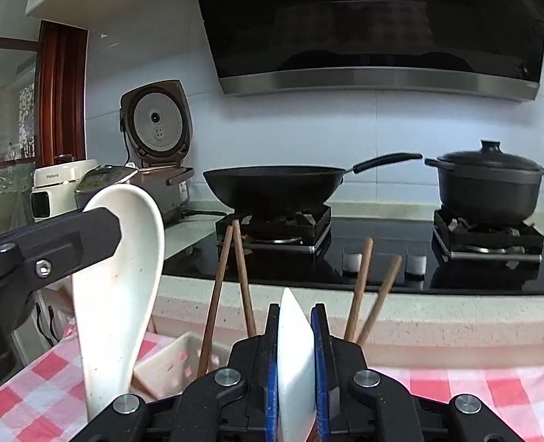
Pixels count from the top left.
**Question:** Determine whether pixel (130,412) or pixel (360,132) is closer to the camera.
a: pixel (360,132) b: pixel (130,412)
**Answer:** b

**Question:** What distance separates pixel (306,153) from the camera?
a: 22.2 centimetres b: 46.0 centimetres c: 95.3 centimetres d: 10.7 centimetres
**Answer:** c

**Question:** What's the depth to pixel (324,73)?
a: 78.4 centimetres b: 36.1 centimetres c: 170.0 centimetres d: 368.6 centimetres
**Answer:** a

**Question:** What's the distance to pixel (438,44) from the camera position?
a: 36.2 centimetres b: 111.6 centimetres c: 63.5 centimetres
**Answer:** c

